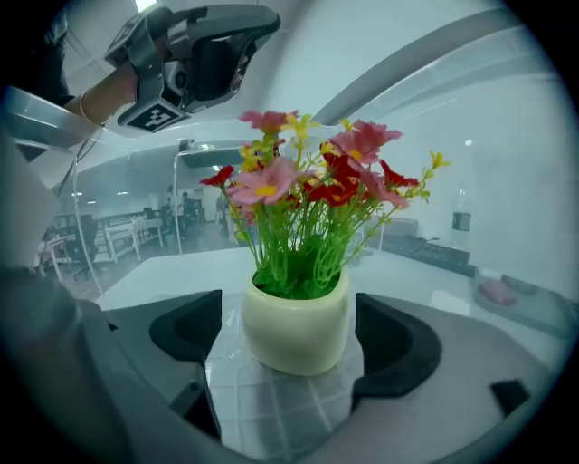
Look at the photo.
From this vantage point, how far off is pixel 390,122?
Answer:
45.4 centimetres.
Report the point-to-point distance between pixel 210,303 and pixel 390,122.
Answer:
84.9 centimetres.
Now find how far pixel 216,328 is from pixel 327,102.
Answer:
103.1 centimetres.
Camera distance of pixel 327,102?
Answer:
63.4 centimetres.
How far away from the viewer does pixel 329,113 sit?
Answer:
73.2 centimetres.
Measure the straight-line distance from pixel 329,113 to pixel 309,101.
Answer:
20.9 centimetres.
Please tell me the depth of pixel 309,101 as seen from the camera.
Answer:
78.6 centimetres.
